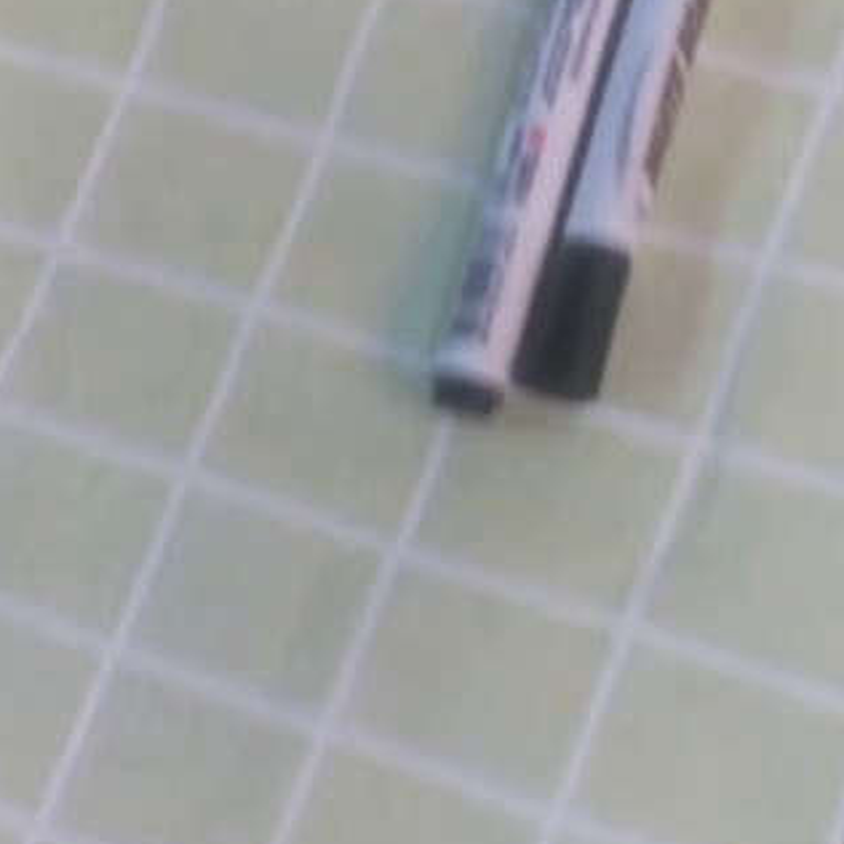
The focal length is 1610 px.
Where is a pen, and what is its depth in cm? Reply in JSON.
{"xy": [580, 287], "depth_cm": 31.7}
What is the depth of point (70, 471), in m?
0.340
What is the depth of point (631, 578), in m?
0.311
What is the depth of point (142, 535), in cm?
33.3
